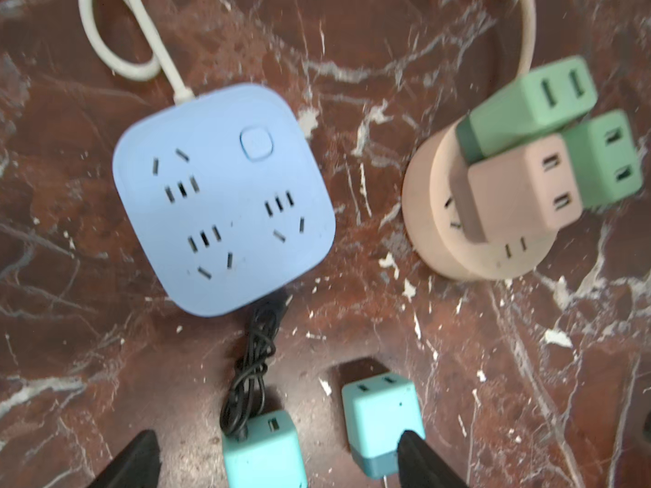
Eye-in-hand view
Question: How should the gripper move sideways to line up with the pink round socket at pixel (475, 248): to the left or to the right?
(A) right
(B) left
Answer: (A) right

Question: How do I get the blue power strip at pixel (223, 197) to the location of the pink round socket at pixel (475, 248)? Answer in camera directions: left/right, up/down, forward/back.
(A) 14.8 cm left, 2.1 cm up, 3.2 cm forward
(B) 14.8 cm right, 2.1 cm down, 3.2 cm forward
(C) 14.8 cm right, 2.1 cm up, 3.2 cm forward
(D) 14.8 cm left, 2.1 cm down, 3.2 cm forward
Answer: (B) 14.8 cm right, 2.1 cm down, 3.2 cm forward

